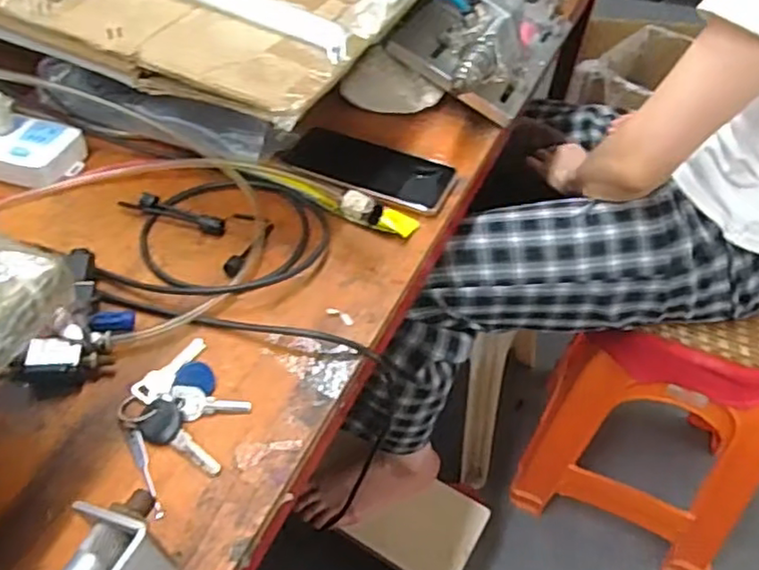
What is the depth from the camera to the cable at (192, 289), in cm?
56.8
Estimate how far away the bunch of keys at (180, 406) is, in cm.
44.1
